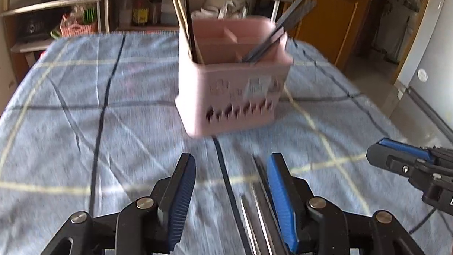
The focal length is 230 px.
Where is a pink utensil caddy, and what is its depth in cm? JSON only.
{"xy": [224, 93], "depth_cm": 29.3}
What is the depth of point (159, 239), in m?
0.062
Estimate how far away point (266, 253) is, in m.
0.195
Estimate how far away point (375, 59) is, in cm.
305.1
